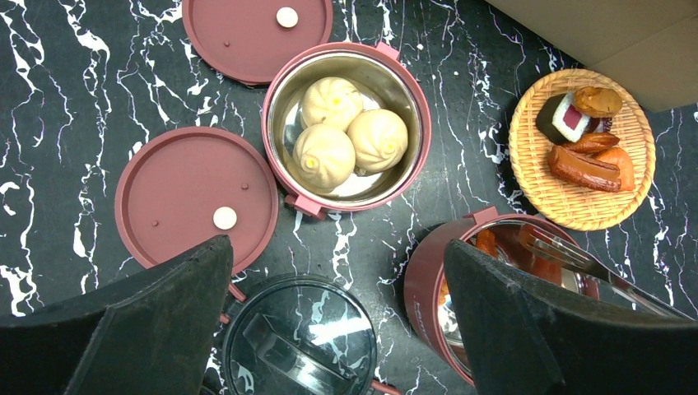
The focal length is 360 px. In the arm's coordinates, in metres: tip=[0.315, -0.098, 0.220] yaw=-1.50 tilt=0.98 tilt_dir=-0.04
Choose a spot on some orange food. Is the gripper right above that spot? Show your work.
Orange food: pixel (614, 155)
Going straight down, the gripper lands at: (303, 238)
Error right in the picture ≈ 0.328 m
Error up in the picture ≈ 0.088 m
Picture right, in the arm's axes = (cos(yaw), sin(yaw)) = (cos(-1.50), sin(-1.50)) = (0.071, -0.997)
Picture up, in the arm's axes = (-sin(yaw), cos(yaw)) = (0.997, 0.071)
Move = error right × picture right + error up × picture up = 0.328 × (0.071, -0.997) + 0.088 × (0.997, 0.071) = (0.111, -0.321) m
New position = tip + move = (0.315, -0.098) + (0.111, -0.321) = (0.426, -0.419) m
Length of the move = √(0.111² + (-0.321)²) = 0.340 m
Lined up (within 0.02 m)? 0.340 ≥ 0.02, so no
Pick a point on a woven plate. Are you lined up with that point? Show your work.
Woven plate: pixel (578, 207)
Going straight down, the gripper lands at: (303, 238)
Error right in the picture ≈ 0.296 m
Error up in the picture ≈ 0.033 m
Picture right, in the arm's axes = (cos(yaw), sin(yaw)) = (cos(-1.50), sin(-1.50)) = (0.071, -0.997)
Picture up, in the arm's axes = (-sin(yaw), cos(yaw)) = (0.997, 0.071)
Move = error right × picture right + error up × picture up = 0.296 × (0.071, -0.997) + 0.033 × (0.997, 0.071) = (0.054, -0.293) m
New position = tip + move = (0.315, -0.098) + (0.054, -0.293) = (0.369, -0.391) m
Length of the move = √(0.054² + (-0.293)²) = 0.298 m
Lined up (within 0.02 m)? 0.298 ≥ 0.02, so no
